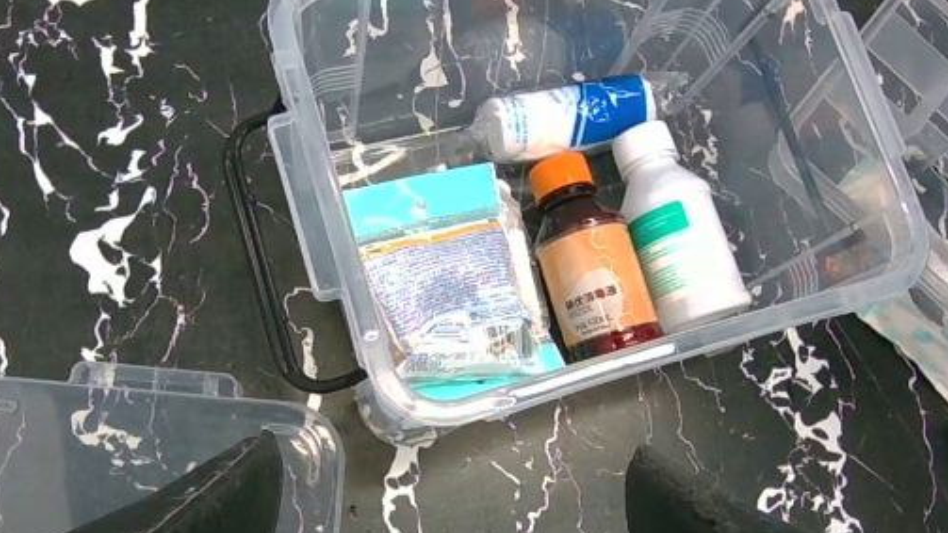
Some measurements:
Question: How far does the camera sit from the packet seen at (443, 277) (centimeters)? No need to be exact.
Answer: 31 cm from the camera.

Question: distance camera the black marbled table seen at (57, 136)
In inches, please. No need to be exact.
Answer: The depth is 14 in.

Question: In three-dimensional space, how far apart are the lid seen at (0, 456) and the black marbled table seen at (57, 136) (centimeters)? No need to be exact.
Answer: roughly 15 cm

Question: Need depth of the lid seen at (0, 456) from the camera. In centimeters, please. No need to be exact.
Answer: 31 cm from the camera.

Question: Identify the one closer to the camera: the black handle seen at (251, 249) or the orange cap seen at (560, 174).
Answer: The nearer one is the black handle.

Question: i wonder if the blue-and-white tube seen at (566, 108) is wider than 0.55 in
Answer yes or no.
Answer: Yes

